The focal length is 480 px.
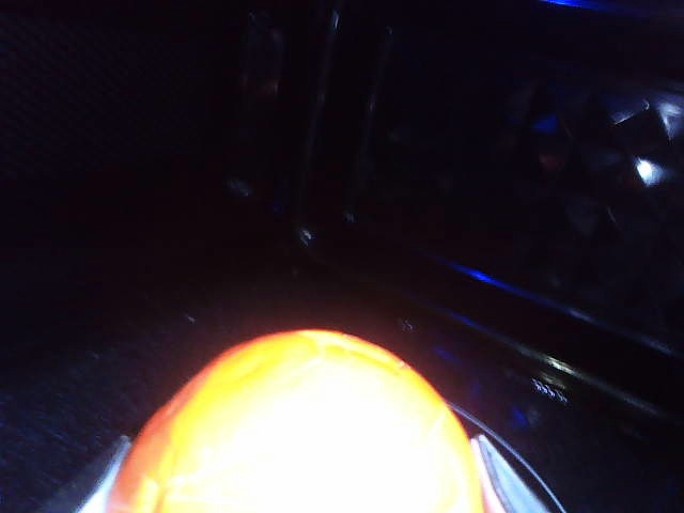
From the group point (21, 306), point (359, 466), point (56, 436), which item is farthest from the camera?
point (21, 306)

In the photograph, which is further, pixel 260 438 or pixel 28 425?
pixel 28 425

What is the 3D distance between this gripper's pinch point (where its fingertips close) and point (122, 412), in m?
0.12

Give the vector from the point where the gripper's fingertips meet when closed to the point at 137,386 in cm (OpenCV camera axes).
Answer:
(-7.4, 1.5, 9.7)

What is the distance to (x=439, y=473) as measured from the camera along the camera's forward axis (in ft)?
0.27

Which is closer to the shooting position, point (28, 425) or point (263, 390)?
point (263, 390)

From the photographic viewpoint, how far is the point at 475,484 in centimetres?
8.6

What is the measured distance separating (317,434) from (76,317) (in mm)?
181

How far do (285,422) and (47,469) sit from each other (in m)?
0.12

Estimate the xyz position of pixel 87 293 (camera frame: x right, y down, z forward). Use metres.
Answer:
(-0.123, 0.018, 0.230)

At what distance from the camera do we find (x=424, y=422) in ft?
0.29

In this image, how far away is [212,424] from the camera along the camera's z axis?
3.31 inches

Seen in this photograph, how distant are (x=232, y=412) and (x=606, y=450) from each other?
7.93 inches

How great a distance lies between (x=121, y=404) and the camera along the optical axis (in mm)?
183

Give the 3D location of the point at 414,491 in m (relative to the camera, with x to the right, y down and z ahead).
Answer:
(0.011, 0.038, 0.078)

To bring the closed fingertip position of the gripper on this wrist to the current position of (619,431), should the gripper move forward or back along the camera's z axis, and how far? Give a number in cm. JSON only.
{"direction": "forward", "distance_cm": 13.8}

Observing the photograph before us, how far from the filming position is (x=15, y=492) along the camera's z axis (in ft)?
0.47

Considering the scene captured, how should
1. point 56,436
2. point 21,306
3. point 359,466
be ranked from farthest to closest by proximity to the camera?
point 21,306 → point 56,436 → point 359,466

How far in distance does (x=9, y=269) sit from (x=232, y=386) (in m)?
0.16

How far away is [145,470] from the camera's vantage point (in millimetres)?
80

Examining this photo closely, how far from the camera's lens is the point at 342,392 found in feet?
0.29

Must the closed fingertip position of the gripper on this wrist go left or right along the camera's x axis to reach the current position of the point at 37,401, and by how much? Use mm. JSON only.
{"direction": "left", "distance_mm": 103}

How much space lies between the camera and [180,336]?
22.4cm

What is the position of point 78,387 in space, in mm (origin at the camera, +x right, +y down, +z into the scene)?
(-103, 50, 186)

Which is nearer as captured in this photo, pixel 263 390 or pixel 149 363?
pixel 263 390
